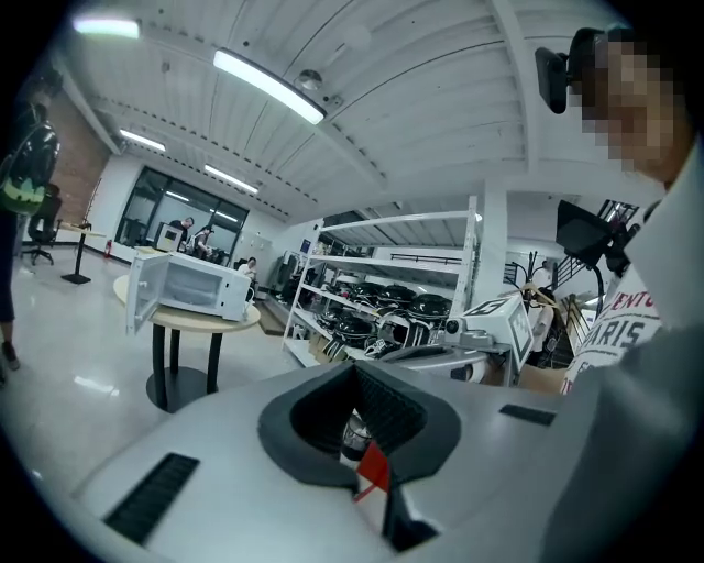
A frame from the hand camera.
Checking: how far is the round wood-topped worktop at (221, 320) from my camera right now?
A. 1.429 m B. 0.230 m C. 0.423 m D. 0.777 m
D

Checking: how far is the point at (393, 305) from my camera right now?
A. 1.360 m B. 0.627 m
A

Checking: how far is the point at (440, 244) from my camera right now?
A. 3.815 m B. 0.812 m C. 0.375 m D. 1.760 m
D

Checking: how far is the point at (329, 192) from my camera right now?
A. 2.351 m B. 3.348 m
B

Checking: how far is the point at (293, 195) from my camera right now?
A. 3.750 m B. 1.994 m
A

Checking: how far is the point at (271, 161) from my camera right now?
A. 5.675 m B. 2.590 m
B

